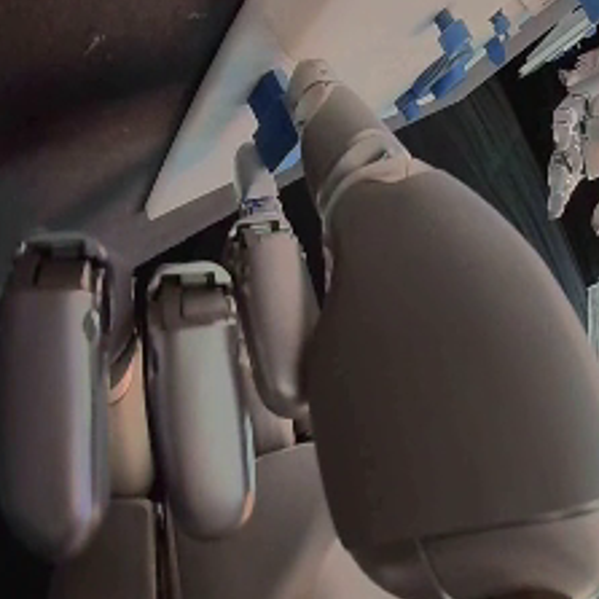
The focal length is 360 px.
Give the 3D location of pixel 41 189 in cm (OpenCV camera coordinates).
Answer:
(-9.1, -2.7, 10.9)

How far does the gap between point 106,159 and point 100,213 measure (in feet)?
0.154

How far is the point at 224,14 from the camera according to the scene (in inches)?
3.63

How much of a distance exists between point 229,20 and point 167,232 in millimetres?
188

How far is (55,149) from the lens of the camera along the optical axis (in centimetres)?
9.6

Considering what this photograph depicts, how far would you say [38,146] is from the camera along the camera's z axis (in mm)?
89

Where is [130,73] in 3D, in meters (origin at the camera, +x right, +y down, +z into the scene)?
(-0.050, -0.049, 0.090)

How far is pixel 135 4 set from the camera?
0.069m

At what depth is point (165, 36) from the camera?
86 millimetres

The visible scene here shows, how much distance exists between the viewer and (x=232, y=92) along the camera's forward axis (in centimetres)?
12.3

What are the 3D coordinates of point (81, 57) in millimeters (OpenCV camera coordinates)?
(-55, -45, 73)

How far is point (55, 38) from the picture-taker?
6.3 cm

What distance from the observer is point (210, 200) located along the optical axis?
26.7 cm

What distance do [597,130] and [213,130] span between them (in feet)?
1.214

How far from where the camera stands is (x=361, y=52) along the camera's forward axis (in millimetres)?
130
